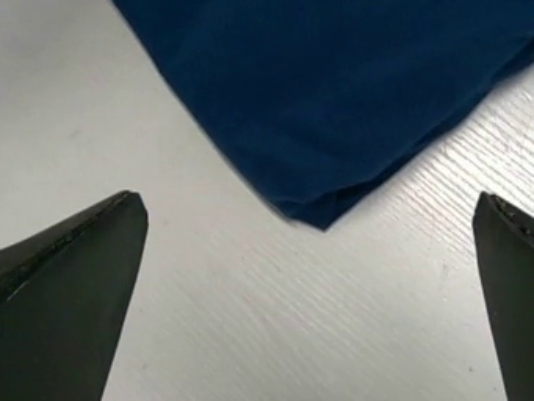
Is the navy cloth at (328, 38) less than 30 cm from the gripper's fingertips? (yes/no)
Yes

